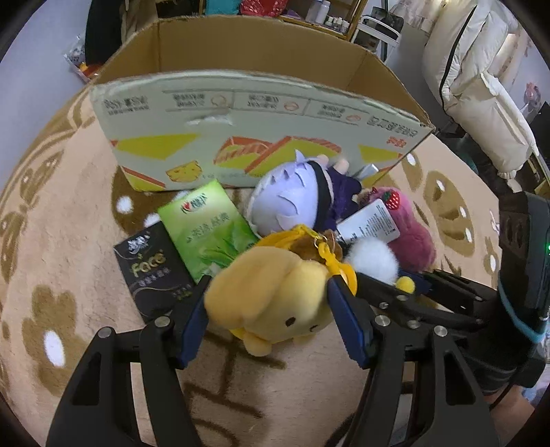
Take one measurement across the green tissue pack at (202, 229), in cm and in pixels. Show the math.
Physical size ≈ 5.1 cm
Endpoints: (176, 249), (235, 206)
Size in the image = √((235 - 176)² + (249 - 206)²) = 73 px
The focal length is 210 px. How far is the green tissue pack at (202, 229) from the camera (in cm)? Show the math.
Depth = focal length · physical size / size in the image = 210 · 5.1 / 73 = 14.7 cm
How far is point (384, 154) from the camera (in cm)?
16.0
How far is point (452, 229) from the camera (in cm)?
24.7
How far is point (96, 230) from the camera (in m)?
0.142
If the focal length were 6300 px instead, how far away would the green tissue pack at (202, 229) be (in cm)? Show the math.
Depth = focal length · physical size / size in the image = 6300 · 5.1 / 73 = 440.1 cm
